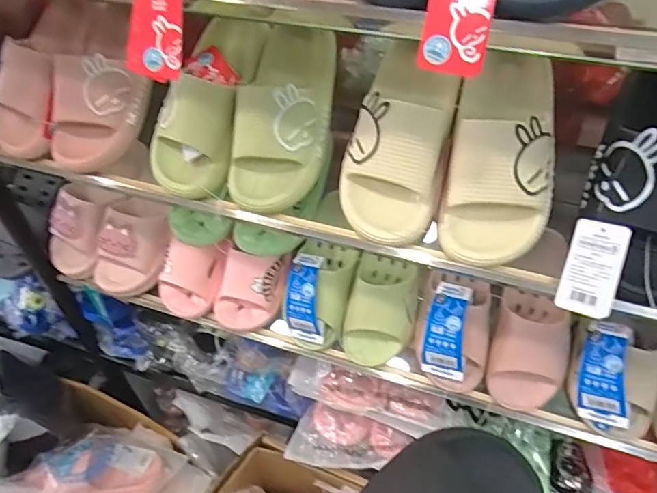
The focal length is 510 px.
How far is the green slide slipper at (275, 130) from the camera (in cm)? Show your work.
Opposite edges: (293, 26), (275, 213)
Physical span parallel to the image plane ≈ 22.3 cm
Span in pixels = √((293 - 275)² + (213 - 26)²) = 188 px
Distance from the camera = focal length · physical span / span in pixels = 510 · 22.3 / 188 = 60.5 cm
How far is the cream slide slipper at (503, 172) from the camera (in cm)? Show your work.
Opposite edges: (522, 54), (486, 266)
Physical span parallel to the image plane ≈ 22.4 cm
Span in pixels = √((522 - 486)² + (266 - 54)²) = 215 px
Distance from the camera = focal length · physical span / span in pixels = 510 · 22.4 / 215 = 53.1 cm
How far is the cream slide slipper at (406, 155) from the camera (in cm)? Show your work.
Opposite edges: (415, 43), (376, 243)
Physical span parallel to the image plane ≈ 22.3 cm
Span in pixels = √((415 - 376)² + (243 - 43)²) = 204 px
Distance from the camera = focal length · physical span / span in pixels = 510 · 22.3 / 204 = 55.8 cm
